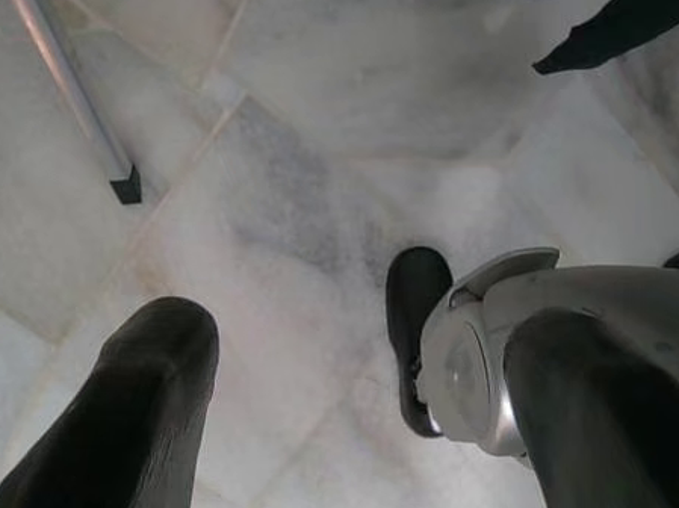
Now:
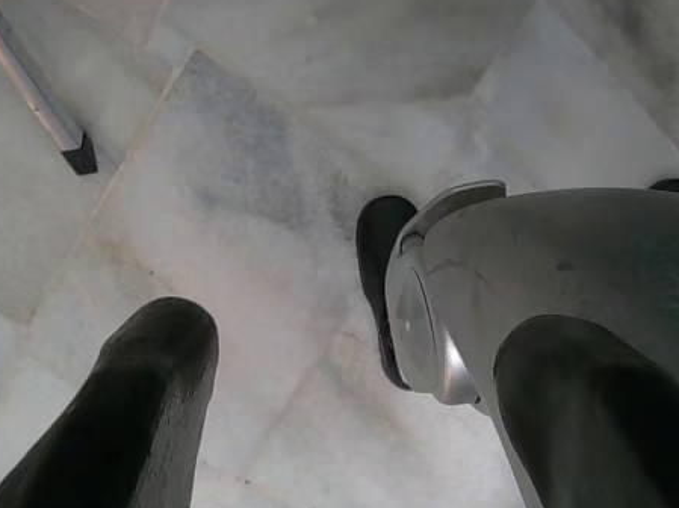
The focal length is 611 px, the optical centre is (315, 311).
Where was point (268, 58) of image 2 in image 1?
[315, 108]
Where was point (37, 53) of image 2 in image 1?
[95, 87]
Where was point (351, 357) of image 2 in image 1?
[372, 401]
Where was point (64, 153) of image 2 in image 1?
[112, 182]
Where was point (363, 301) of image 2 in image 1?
[388, 347]
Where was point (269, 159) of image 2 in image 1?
[308, 204]
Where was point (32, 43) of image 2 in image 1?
[92, 76]
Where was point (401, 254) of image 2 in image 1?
[452, 308]
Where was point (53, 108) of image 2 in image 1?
[108, 139]
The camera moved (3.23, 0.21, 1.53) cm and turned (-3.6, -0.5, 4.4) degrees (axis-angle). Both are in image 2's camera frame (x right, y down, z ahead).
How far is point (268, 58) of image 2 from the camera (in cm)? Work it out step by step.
Same point in image 1: (315, 108)
Lens distortion: small
With the camera's turn undone = (315, 108) rotated by (3.6, 0.5, -4.4) degrees = (303, 65)
Shift in x = 303 - 268 = 35 px
Pixels from centre = 303 - 315 = -12 px
Depth = (focal length × move right - pixels from centre × move ahead) / shift = (611 × 3.23 - (-12) × 1.53) / 35 = (1973.53 - (-18.36)) / 35 = 1991.89 / 35 = 56.9 cm
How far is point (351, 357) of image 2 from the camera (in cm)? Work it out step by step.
Same point in image 1: (372, 401)
Lens distortion: small
With the camera's turn undone = (372, 401) rotated by (3.6, 0.5, -4.4) degrees = (382, 357)
Shift in x = 382 - 351 = 31 px
Pixels from centre = 382 - 315 = 67 px
Depth = (focal length × move right - pixels from centre × move ahead) / shift = (611 × 3.23 - 67 × 1.53) / 31 = (1973.53 - 102.51) / 31 = 1871.02 / 31 = 60.4 cm
